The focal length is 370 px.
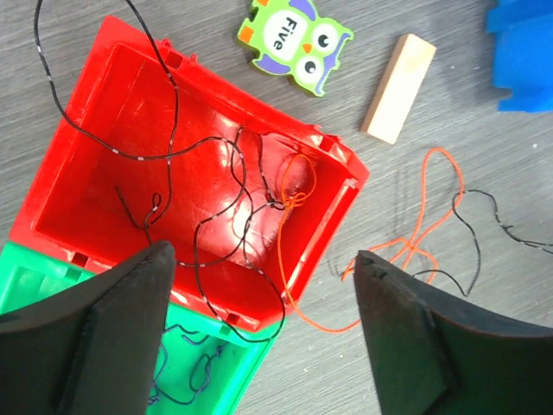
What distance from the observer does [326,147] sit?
20.5 cm

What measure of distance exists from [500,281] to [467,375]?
0.344 m

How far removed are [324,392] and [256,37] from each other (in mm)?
305

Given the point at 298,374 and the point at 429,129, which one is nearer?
the point at 429,129

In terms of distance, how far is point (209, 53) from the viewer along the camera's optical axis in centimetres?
25.2

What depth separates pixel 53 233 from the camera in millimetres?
189

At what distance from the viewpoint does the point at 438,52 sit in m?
0.285

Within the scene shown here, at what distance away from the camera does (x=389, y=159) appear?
11.78 inches

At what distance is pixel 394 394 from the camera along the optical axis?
0.098m

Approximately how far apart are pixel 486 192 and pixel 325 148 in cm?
19.9

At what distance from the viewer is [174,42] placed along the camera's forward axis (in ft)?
0.807

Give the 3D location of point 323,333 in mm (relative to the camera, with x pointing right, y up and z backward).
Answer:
(41, -110, -328)

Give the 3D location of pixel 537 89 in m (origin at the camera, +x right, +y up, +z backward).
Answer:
(0.177, 0.080, -0.252)

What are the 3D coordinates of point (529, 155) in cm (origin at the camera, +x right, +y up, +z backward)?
(22.0, 4.6, -32.5)

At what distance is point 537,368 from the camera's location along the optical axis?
48mm

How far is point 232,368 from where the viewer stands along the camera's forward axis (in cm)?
27.3

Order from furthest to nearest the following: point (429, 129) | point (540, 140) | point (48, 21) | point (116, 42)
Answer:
point (540, 140) > point (429, 129) > point (48, 21) > point (116, 42)

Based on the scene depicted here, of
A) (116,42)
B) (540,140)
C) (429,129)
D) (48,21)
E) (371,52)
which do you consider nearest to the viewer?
(116,42)

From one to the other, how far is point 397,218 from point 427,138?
69mm

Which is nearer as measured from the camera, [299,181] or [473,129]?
[299,181]

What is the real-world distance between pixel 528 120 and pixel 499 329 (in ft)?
1.045

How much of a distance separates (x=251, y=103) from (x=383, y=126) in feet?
0.401

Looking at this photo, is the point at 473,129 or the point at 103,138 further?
the point at 473,129
